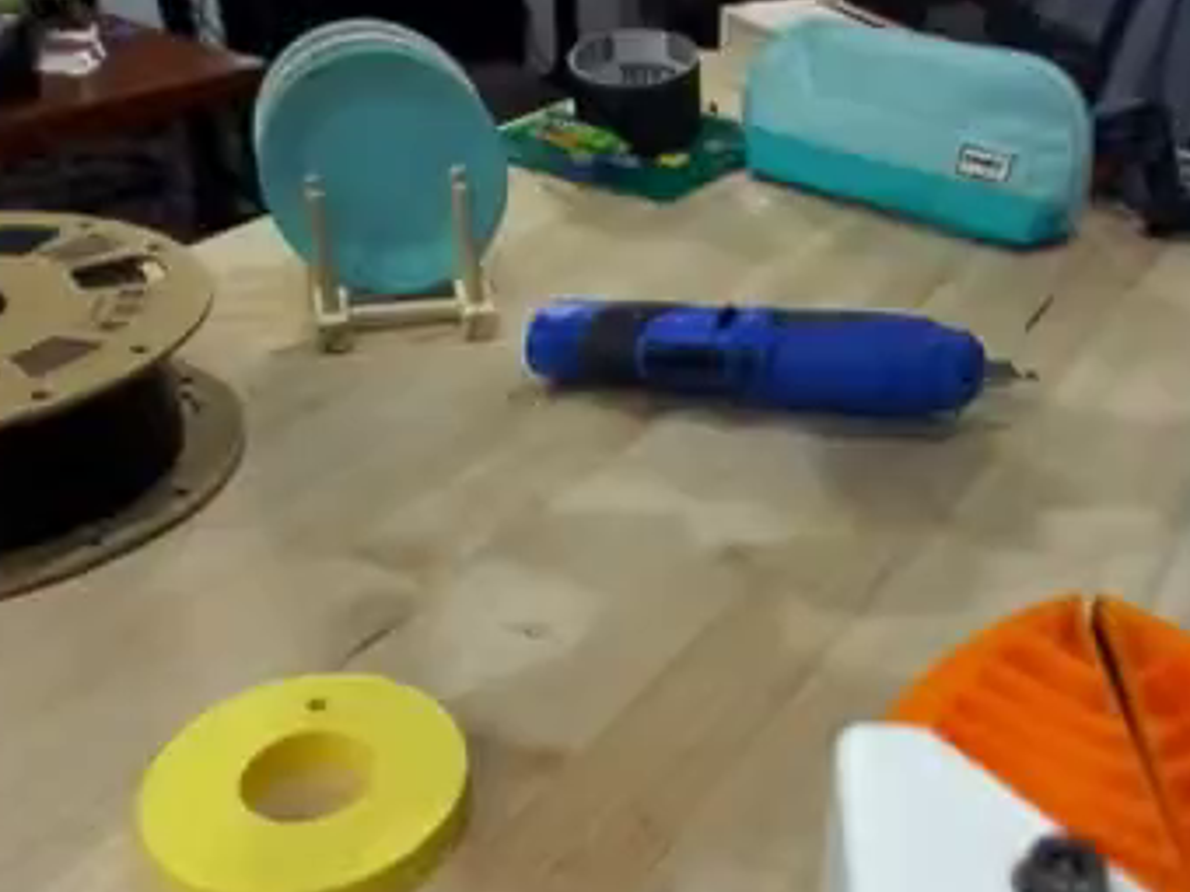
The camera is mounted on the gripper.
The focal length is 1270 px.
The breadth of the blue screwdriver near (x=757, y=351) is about 4.3 centimeters.
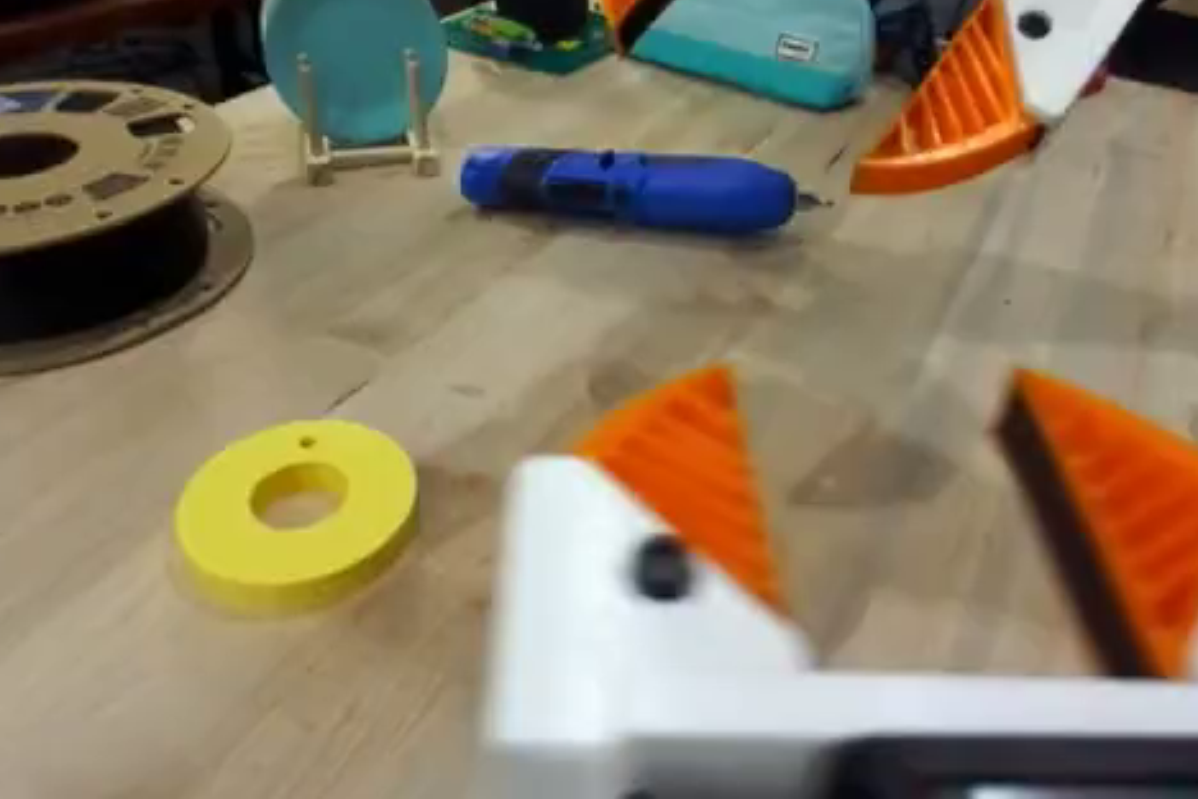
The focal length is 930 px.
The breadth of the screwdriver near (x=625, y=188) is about 4.4 centimeters.
